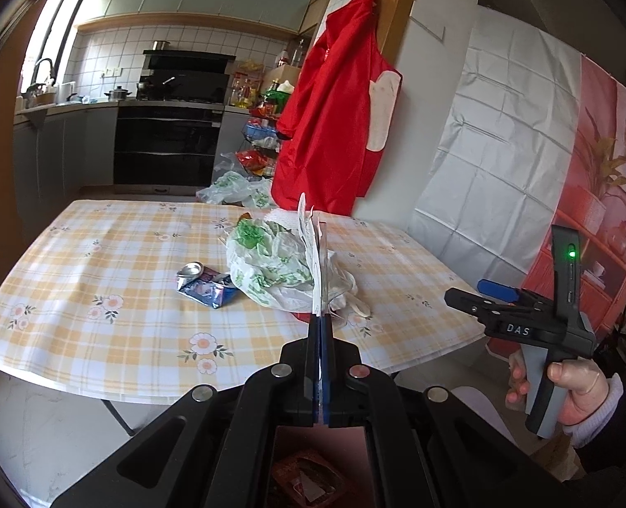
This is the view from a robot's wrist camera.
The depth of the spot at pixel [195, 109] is 62.5 in.
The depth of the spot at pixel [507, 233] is 30.9 in.
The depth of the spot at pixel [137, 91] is 59.1 in.
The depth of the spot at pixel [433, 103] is 30.3 in.
